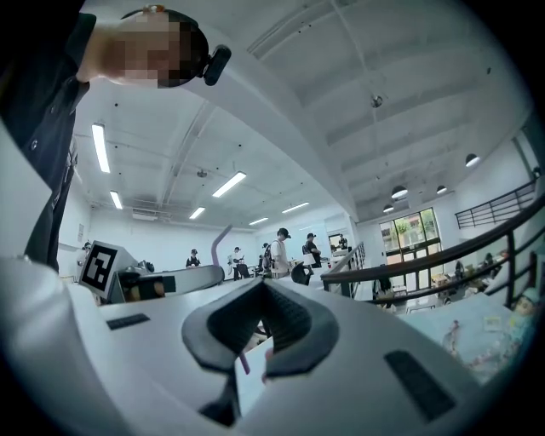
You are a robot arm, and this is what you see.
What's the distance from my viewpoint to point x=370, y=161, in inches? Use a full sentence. Point x=370, y=161 sits 133.8 inches from the camera.
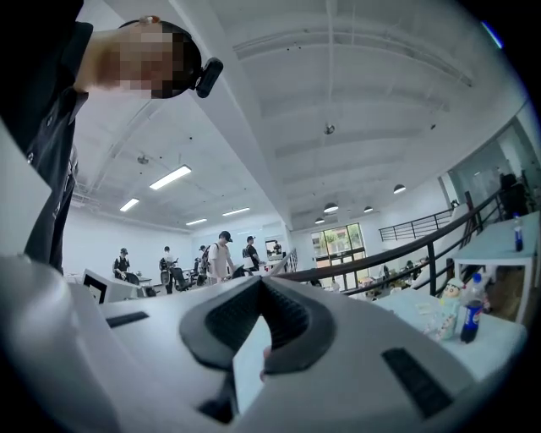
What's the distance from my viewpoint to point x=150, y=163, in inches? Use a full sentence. Point x=150, y=163 sits 99.4 inches from the camera.
